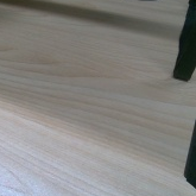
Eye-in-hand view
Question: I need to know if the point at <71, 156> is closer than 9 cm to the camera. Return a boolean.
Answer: False

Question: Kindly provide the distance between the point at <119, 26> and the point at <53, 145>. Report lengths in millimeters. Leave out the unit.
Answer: 176

